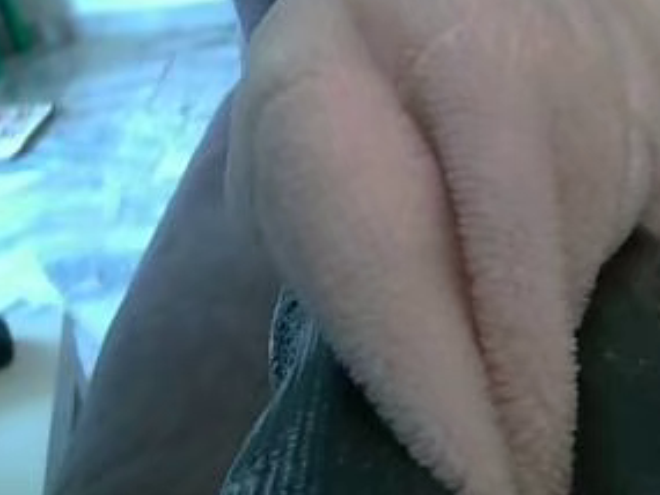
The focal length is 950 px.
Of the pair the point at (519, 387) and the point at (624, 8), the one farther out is the point at (624, 8).
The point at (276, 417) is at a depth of sixty-four millimetres.
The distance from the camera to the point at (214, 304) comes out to five hundred fifty-two millimetres.
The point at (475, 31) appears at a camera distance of sixty-nine millimetres.
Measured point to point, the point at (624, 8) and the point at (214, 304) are four hundred eighty-two millimetres apart.
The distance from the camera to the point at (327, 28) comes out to seventy-two millimetres.
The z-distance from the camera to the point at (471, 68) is sixty-seven millimetres.
